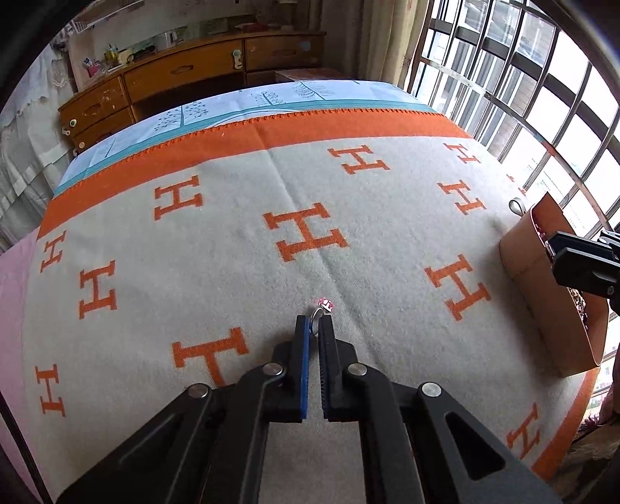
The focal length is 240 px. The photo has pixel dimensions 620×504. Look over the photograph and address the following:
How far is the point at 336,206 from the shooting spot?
0.587 ft

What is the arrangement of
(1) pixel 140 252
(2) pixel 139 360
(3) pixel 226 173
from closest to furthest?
(2) pixel 139 360
(1) pixel 140 252
(3) pixel 226 173

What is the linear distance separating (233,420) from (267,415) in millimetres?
14

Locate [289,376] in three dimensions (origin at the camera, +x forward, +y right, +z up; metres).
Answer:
(0.077, -0.007, -0.040)

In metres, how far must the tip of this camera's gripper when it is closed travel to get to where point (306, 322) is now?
0.02

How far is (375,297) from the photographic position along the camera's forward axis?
5.62 inches

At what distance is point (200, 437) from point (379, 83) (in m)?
0.56

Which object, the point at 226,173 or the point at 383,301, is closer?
the point at 383,301

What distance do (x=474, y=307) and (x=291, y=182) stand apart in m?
0.17

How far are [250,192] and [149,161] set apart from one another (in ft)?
0.47

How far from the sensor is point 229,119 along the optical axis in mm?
252

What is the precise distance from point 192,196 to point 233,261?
7.8 cm

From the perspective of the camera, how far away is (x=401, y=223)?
0.573 ft

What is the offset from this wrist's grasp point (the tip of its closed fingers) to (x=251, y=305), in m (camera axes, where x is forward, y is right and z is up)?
(0.006, -0.033, 0.010)

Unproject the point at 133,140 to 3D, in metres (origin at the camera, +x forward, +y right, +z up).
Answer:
(0.237, -0.249, 0.174)

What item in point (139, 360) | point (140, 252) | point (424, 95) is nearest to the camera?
point (139, 360)

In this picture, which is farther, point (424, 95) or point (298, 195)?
point (424, 95)

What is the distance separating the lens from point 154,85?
1.916 ft

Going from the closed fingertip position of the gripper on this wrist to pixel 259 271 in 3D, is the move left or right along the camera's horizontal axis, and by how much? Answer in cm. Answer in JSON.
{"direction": "left", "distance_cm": 3.0}

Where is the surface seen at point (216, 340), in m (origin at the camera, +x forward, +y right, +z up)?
(0.124, -0.053, -0.044)

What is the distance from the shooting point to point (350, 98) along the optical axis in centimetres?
30.6

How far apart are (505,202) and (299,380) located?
0.30 metres

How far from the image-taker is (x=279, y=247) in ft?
0.52

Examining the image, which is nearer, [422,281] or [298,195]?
[422,281]

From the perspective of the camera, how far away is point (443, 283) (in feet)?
0.49

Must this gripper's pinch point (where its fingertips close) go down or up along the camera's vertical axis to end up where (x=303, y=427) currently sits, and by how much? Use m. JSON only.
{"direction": "down", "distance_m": 0.051}

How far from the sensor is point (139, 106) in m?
0.64
